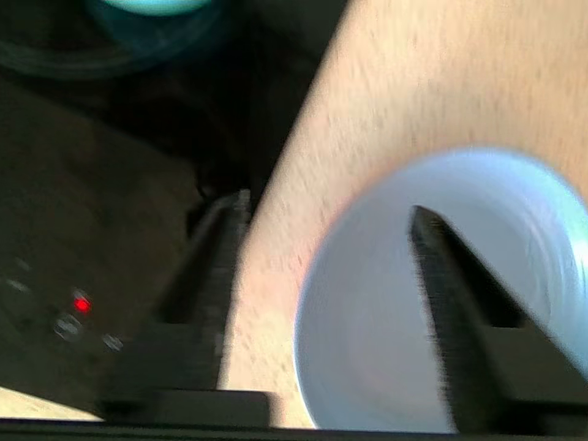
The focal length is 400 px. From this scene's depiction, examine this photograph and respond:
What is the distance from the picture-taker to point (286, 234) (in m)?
0.232

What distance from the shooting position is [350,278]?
0.755 ft

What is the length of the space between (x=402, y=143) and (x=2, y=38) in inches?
8.52

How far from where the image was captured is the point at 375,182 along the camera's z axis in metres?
0.220

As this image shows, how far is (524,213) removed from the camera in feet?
0.804

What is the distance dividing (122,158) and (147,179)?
16 millimetres

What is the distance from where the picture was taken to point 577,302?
25.7cm

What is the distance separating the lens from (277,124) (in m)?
0.225

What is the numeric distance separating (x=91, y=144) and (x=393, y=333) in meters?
0.203

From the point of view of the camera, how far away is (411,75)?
23.4cm

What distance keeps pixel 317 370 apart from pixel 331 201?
97 mm

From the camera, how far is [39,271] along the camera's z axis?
207 mm

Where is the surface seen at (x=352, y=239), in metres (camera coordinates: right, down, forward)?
(0.033, 0.011, 0.224)

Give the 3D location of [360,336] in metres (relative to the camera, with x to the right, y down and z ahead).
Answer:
(0.040, 0.070, 0.238)

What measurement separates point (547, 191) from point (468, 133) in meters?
0.058

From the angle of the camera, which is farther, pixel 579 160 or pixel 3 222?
pixel 579 160

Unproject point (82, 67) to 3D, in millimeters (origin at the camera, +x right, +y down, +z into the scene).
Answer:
(-107, -78, 200)

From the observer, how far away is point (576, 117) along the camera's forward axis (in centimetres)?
26.1

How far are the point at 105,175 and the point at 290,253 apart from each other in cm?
10.9
